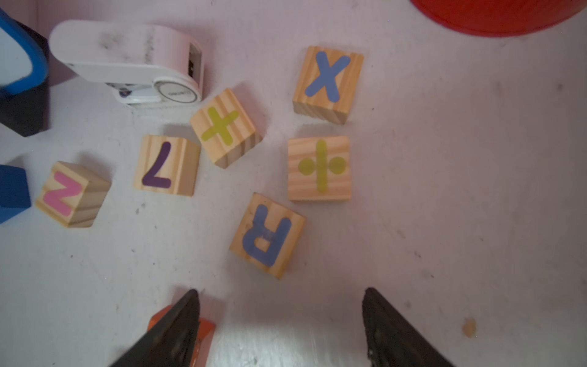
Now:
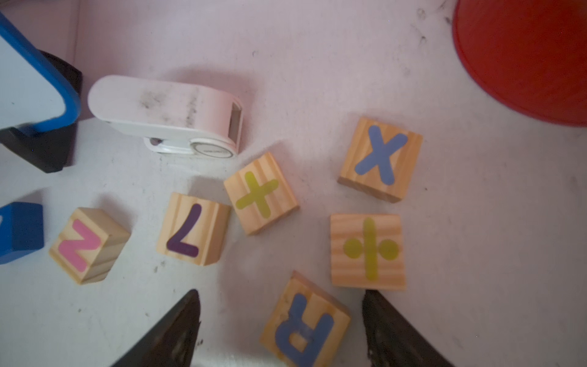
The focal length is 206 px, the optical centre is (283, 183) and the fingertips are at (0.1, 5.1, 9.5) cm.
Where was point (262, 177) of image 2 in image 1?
[223, 110]
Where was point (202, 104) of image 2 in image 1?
[158, 42]
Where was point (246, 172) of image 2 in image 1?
[208, 108]
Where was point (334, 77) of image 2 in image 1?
[287, 16]
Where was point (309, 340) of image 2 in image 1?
[271, 241]
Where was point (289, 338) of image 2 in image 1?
[254, 242]
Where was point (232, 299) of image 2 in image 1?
[207, 226]
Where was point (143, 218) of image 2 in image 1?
[121, 168]
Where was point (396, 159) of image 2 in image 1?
[341, 78]
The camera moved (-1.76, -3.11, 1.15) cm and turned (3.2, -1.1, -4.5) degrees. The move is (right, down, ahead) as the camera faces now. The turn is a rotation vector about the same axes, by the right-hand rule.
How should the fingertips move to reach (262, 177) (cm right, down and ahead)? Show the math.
Match in image 1: (223, 110)
Lens distortion: small
With the camera's turn undone = (223, 110) rotated by (-3.2, 1.1, 4.5) degrees = (234, 119)
Disparity in y = 119 - 177 = -58 px
Pixels from centre = 119 - 183 = -64 px
Depth = (focal length * move down - pixels from centre * move ahead) / disparity = (206 * (-3.11) - (-64) * 1.15) / (-58) = (-640.66 - (-73.6)) / (-58) = -567.06 / (-58) = 9.8 cm
Right of the camera = (x - centre x) * depth / focal length = (262 - 283) * 9.8 / 206 = -1.0 cm
Down from the camera = (y - centre y) * depth / focal length = (177 - 183) * 9.8 / 206 = -0.3 cm
From the fingertips = (right, down, depth) - fingertips = (-1.0, -0.3, 9.8) - (0.1, 5.1, 9.5) = (-1.1, -5.4, 0.3) cm
Would closing now pinch that exact spot? no
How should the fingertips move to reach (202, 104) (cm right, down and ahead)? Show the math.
Match in image 1: (158, 42)
Lens distortion: small
With the camera's turn undone = (158, 42) rotated by (-3.2, 1.1, 4.5) degrees = (178, 51)
Disparity in y = 51 - 104 = -53 px
Pixels from centre = 51 - 183 = -132 px
Depth = (focal length * move down - pixels from centre * move ahead) / disparity = (206 * (-3.11) - (-132) * 1.15) / (-53) = (-640.66 - (-151.8)) / (-53) = -488.86 / (-53) = 9.2 cm
Right of the camera: about -3.7 cm
Down from the camera: about -3.3 cm
From the fingertips = (right, down, depth) - fingertips = (-3.7, -3.3, 9.2) - (0.1, 5.1, 9.5) = (-3.8, -8.4, -0.3) cm
Would closing now pinch that exact spot? no
